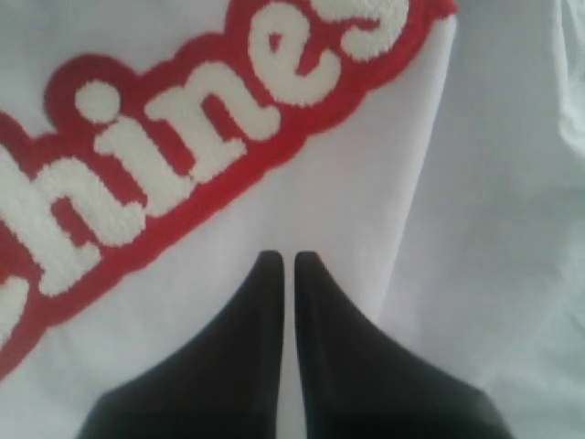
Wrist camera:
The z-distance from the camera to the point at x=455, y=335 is 212 mm.
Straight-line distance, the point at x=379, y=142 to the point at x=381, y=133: 4 mm.
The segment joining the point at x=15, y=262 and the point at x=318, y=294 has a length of 131 mm.
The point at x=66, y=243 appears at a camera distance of 176 mm.
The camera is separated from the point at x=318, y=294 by 96 mm.
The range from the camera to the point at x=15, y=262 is 170 mm.
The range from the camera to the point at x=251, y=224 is 192 mm.
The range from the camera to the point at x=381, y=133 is 203 mm.
